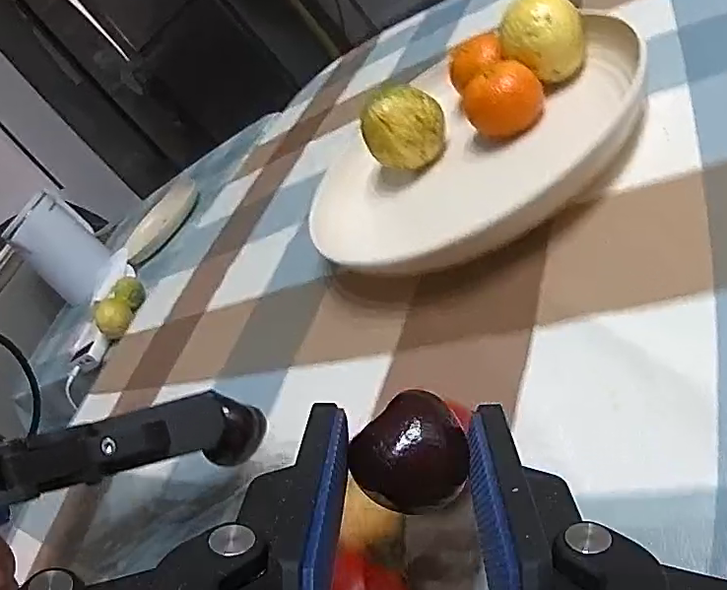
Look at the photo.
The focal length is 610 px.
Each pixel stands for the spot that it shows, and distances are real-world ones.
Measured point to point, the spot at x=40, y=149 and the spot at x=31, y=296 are 2.198 metres apart.
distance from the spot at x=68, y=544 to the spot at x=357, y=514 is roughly 0.252 metres
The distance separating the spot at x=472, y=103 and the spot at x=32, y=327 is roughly 1.285 metres.
